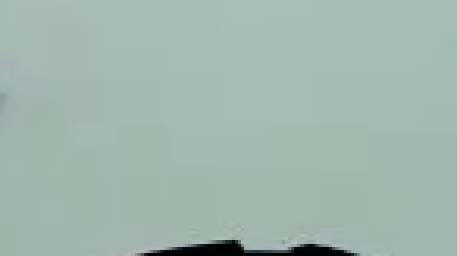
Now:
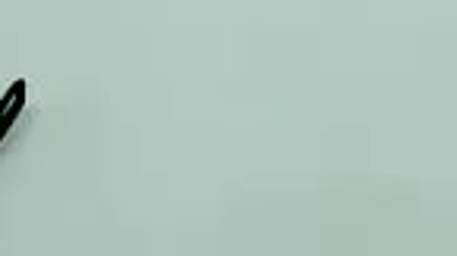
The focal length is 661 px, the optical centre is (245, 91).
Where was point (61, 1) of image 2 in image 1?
out of view
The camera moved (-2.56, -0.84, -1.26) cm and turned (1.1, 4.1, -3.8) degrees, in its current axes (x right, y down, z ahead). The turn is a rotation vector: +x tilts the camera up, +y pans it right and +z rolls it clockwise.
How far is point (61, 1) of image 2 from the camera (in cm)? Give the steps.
In image 1: out of view, so can't triangulate
Depth by eye ≈ 30.9 cm
